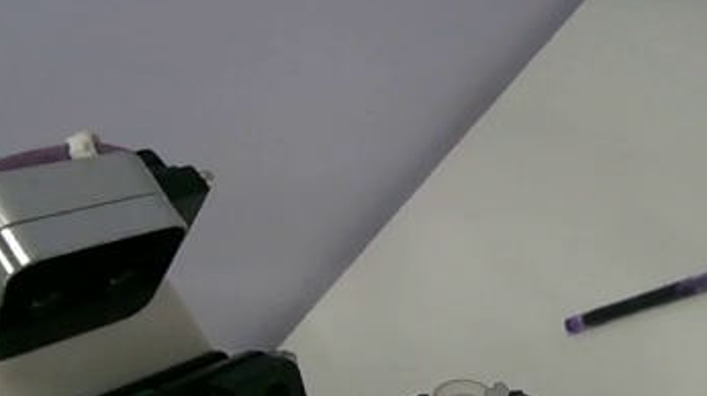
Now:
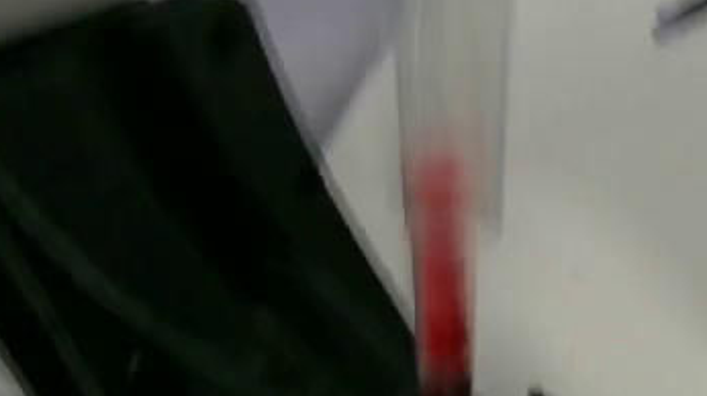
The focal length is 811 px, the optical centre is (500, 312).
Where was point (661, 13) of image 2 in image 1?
[571, 324]
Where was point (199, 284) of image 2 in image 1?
out of view
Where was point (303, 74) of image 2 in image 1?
[247, 303]
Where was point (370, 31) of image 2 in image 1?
[314, 273]
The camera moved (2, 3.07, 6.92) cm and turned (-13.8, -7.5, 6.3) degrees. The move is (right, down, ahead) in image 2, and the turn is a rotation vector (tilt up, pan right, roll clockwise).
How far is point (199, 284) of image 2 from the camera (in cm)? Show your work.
Match in image 1: out of view, so can't triangulate
Depth ~ 14.8 cm
